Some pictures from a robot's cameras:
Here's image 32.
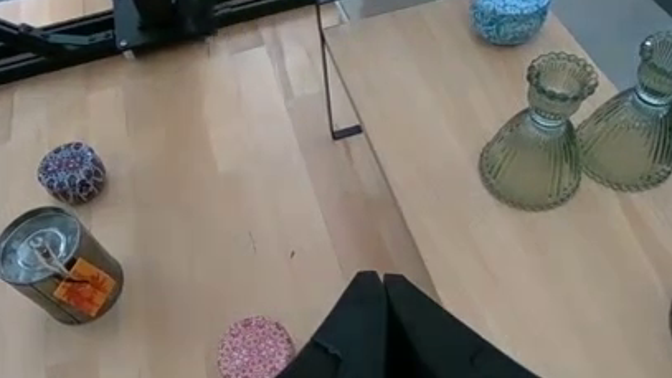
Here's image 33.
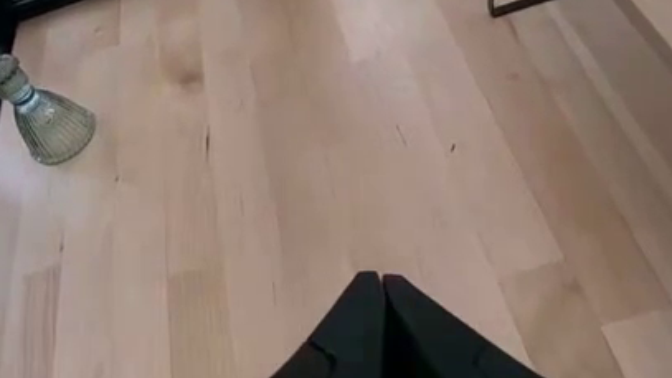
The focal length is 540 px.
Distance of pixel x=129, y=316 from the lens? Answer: 15.8in
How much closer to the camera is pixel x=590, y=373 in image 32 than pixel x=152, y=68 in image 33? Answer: 10.2in
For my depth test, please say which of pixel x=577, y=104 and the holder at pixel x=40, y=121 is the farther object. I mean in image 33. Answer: the holder at pixel x=40, y=121
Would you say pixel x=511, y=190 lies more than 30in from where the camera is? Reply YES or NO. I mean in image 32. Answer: NO
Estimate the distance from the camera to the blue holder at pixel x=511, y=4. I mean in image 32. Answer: 16.8in
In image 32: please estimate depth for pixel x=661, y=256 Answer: 13.1in
